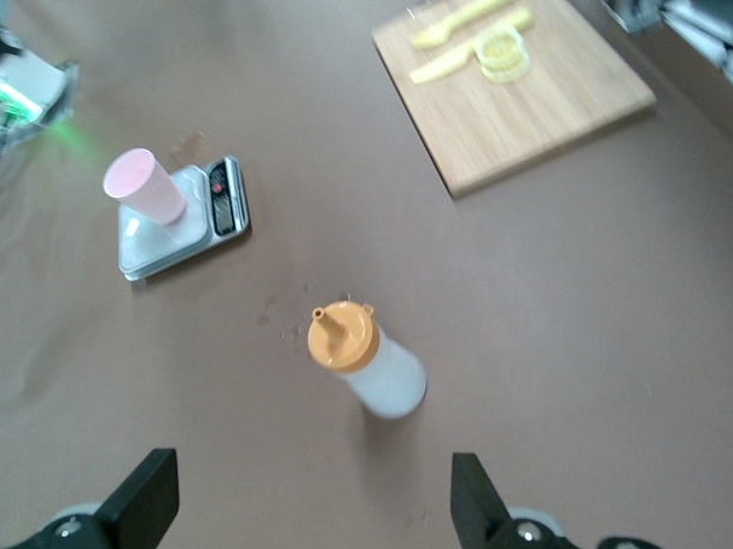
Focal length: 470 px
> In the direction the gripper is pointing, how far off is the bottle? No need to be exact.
18 centimetres.
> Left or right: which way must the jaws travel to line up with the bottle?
Right.
